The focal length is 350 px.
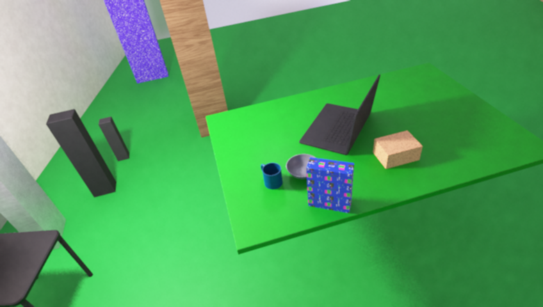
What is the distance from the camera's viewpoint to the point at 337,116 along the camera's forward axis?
1783 millimetres

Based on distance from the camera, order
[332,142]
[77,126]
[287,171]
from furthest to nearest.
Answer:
[77,126], [332,142], [287,171]

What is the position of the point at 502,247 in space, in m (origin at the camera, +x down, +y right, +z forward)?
(0.577, 1.414, 2.115)

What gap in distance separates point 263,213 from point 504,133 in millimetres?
1155

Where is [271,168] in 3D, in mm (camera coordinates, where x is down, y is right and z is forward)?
(64, 1, 1483)

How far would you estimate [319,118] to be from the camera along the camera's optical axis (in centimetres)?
178.8

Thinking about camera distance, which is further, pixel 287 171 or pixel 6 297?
pixel 6 297

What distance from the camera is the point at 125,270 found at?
7.461 feet

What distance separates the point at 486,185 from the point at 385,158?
150.5 cm

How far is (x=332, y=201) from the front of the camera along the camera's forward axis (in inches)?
51.62

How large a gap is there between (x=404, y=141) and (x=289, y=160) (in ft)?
1.630

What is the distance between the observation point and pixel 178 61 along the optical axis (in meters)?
2.767

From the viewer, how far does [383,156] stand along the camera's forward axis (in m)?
1.474

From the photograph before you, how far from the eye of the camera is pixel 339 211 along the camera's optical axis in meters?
1.334

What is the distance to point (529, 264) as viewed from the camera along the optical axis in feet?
6.625

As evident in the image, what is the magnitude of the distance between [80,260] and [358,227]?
179.6 centimetres

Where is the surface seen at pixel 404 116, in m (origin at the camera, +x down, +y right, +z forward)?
(-0.185, 0.668, 1.741)

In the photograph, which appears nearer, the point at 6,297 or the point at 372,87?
the point at 372,87

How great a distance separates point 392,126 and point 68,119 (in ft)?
6.841

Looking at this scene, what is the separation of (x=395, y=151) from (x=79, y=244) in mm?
2252

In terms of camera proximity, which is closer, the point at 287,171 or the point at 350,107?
the point at 287,171

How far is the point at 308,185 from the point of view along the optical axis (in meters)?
1.293

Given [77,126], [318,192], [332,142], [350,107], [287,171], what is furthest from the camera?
[77,126]
